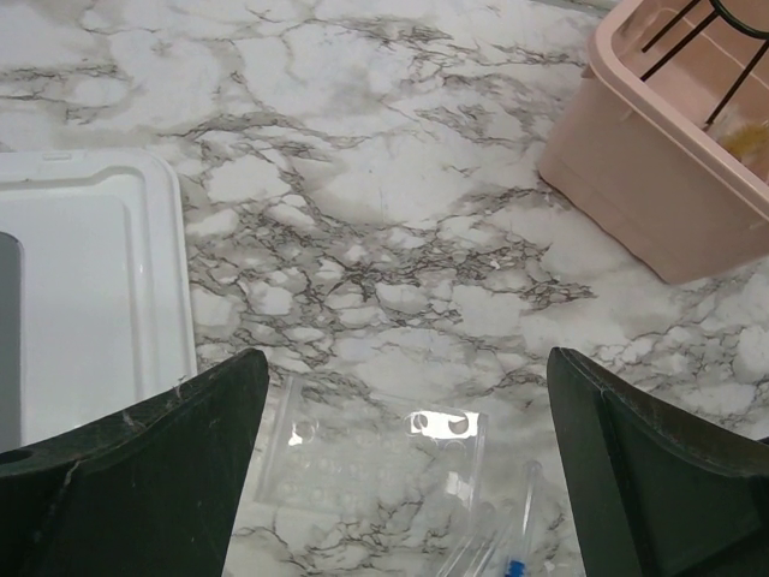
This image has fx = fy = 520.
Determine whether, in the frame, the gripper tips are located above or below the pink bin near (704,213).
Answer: The gripper tips appear below the pink bin near (704,213) in the frame.
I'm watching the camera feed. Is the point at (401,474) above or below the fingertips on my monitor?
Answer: The point at (401,474) appears below the fingertips in the photo.
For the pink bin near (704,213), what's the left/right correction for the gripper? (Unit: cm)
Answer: 19.9 centimetres to the right, roughly.
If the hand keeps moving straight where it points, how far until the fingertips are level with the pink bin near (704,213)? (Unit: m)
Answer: 0.196 metres in the pointing direction.
